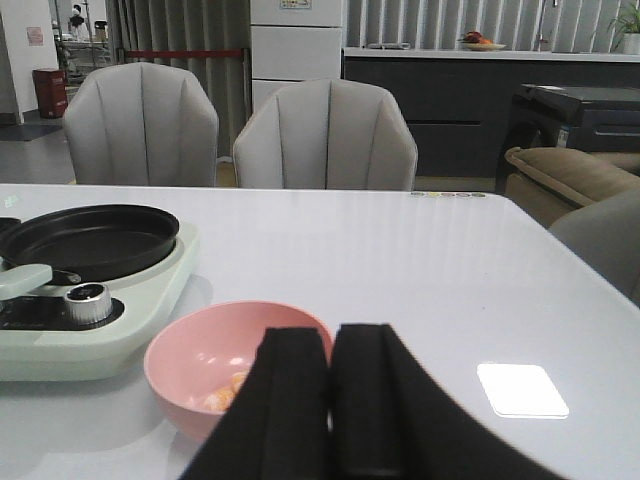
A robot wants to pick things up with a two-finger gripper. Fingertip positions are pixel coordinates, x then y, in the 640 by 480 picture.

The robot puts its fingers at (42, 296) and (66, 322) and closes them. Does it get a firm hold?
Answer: No

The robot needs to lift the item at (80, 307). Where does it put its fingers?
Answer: [[49, 317], [126, 303]]

